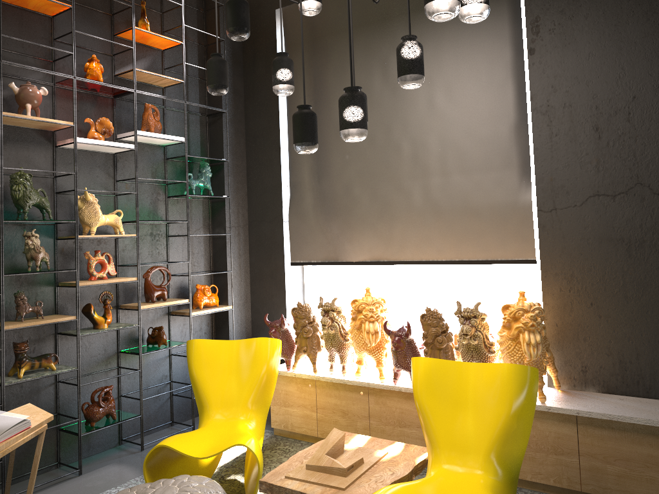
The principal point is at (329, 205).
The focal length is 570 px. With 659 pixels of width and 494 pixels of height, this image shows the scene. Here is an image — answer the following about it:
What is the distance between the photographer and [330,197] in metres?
4.91

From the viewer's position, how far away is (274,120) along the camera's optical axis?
17.5 ft

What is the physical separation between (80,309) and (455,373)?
9.22 ft

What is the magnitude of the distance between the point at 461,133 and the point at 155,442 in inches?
132

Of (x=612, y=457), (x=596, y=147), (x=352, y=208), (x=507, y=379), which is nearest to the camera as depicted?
(x=507, y=379)

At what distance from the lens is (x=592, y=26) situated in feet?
11.7

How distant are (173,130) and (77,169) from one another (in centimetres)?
101

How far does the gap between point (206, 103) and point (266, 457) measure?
3.14 m

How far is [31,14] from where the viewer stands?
4.06m

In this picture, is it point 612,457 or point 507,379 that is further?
point 612,457

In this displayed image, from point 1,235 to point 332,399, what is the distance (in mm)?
2470

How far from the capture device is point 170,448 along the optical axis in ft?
10.3

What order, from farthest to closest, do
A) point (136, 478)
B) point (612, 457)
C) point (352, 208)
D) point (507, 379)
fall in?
point (352, 208) > point (136, 478) > point (612, 457) > point (507, 379)

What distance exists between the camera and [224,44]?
5.26 m

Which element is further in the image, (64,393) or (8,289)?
(64,393)

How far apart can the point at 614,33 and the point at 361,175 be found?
6.93 feet

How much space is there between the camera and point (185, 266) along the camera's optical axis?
505 cm

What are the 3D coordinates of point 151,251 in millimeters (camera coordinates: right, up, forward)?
(-1491, -386, 4769)

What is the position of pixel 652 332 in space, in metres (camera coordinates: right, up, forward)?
(1.89, -0.74, 3.33)

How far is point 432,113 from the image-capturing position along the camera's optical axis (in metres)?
4.41

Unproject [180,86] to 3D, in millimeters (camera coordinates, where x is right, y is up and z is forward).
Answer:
(-1346, 1078, 5144)

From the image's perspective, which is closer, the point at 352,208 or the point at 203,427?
the point at 203,427

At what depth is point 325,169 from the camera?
495cm
